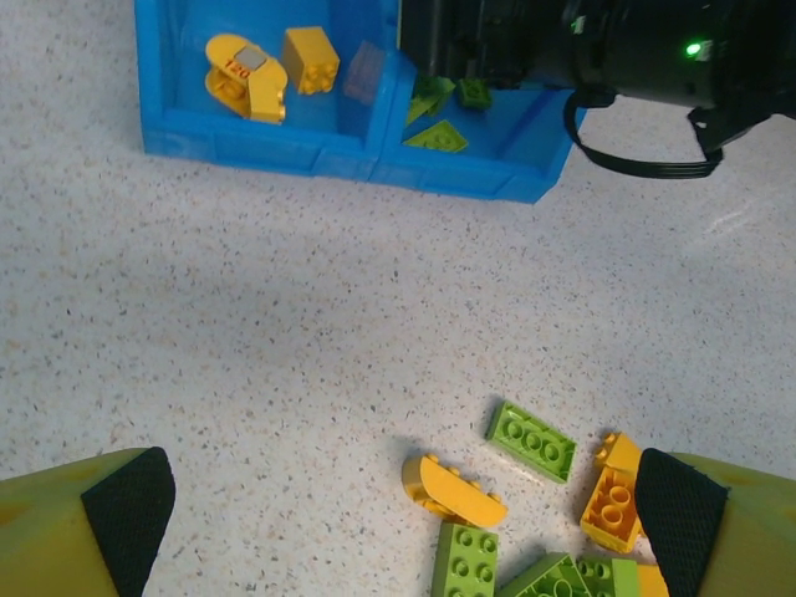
> Using top-left origin pixel coordinates, which of the square green block at <540, 447> or the lime green brick at <612, 577> has the minimum vertical coordinate?
the square green block
> Would turning the camera right reduce the error in centring the square green block at <540, 447>?
yes
> Would turning the camera left reduce the error in centring the blue tray at <180, 123>?
yes
> In a per-half count of items, which half's total, right or left, does the blue tray at <180, 123> add to?
left
> Suppose the image is mirrored top-to-bottom; is the square green block at <540, 447> then positioned higher in it than the lime green brick at <612, 577>?
no
